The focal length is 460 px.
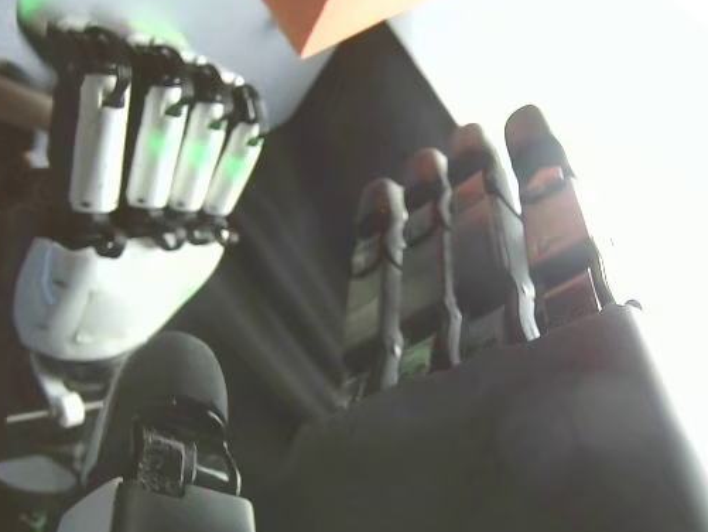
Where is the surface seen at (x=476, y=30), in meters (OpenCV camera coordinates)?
(0.149, -0.283, 0.573)

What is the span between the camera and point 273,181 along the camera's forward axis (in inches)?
35.09

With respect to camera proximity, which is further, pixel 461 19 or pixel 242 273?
pixel 242 273

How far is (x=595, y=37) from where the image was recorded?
501 millimetres

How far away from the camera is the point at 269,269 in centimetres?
88.8

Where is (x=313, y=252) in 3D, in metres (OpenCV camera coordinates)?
(-0.078, -0.025, 0.913)

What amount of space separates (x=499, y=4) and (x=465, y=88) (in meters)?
0.105

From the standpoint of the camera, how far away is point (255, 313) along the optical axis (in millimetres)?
885

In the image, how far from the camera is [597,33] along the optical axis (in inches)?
19.64

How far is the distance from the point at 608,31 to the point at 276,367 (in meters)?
0.738

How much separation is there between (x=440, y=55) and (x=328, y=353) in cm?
57.1

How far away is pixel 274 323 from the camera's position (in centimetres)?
89.8

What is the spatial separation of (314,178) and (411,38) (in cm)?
35.4

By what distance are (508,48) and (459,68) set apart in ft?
0.228

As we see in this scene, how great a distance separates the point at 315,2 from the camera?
0.187 m

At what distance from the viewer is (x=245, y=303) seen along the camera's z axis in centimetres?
87.7

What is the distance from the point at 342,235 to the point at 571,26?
21.62 inches

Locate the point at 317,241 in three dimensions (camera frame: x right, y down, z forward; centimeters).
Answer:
(-7.0, -4.7, 91.6)

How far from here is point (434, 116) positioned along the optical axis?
2.209 ft
